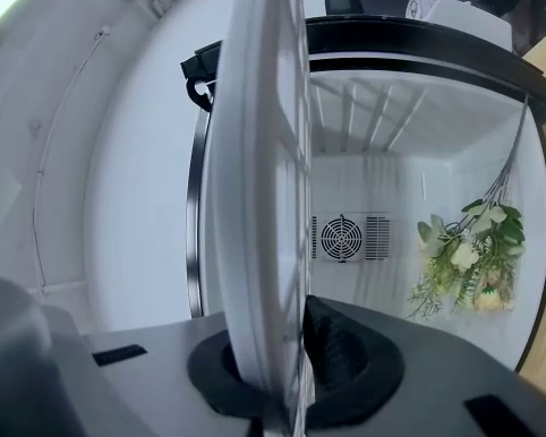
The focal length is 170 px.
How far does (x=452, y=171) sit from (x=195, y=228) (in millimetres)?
481

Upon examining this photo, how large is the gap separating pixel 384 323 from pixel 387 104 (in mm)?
233

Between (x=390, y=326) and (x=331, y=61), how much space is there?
9.08 inches

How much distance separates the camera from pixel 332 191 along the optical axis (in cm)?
32.3

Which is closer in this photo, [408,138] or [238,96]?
[238,96]

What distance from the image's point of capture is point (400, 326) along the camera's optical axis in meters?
0.060

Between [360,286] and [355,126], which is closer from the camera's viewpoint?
[355,126]

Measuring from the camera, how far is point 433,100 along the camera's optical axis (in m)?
0.124

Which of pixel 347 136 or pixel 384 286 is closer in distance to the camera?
pixel 347 136

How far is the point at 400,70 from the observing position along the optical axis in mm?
114

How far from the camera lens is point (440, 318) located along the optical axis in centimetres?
17.2

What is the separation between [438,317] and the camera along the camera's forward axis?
0.566 ft

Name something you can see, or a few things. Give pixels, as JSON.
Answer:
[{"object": "open door", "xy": [253, 180]}]

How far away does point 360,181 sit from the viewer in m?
0.308

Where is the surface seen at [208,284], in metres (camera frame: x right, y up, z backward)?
(-0.074, -0.074, -0.186)

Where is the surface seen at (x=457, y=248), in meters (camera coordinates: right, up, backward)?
(0.265, -0.046, -0.163)

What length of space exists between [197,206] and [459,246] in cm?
35.5

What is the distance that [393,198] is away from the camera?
0.291 meters
